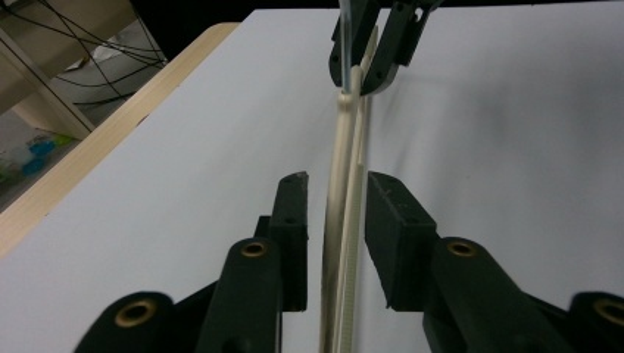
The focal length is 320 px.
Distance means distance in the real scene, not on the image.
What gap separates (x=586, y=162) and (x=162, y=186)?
33.6 cm

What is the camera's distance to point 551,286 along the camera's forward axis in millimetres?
179

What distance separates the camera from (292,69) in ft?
1.213

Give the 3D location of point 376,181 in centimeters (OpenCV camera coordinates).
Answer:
(2.1, 0.2, 10.5)

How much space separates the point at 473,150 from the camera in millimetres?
247

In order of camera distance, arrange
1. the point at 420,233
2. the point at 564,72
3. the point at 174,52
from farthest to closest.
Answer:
1. the point at 174,52
2. the point at 564,72
3. the point at 420,233

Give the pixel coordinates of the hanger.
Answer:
[343, 221]

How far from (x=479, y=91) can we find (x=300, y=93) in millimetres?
171

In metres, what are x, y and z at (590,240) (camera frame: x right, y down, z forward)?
(0.167, 0.038, 0.190)

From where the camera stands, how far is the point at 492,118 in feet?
0.865

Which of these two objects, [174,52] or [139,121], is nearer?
[139,121]

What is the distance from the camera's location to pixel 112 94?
5.795 feet

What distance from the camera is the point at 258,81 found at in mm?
369

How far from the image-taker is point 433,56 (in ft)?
1.091

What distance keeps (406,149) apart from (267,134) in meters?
0.130

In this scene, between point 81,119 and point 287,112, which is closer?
point 287,112

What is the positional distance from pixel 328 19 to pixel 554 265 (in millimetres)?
380

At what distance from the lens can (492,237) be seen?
0.202m
